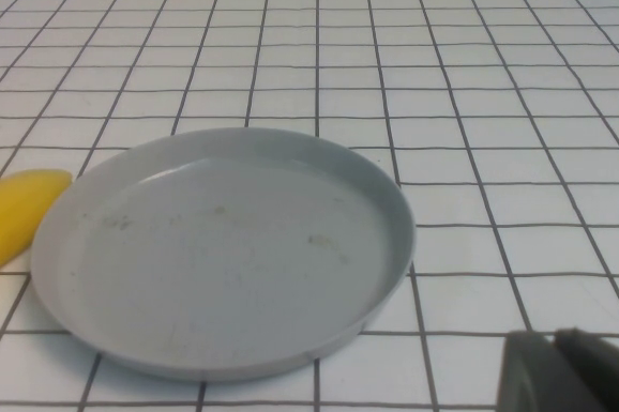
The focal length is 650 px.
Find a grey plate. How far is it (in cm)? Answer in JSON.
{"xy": [224, 263], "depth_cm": 34.7}
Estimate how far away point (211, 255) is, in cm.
35.3
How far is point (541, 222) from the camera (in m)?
0.385
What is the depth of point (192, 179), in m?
0.406
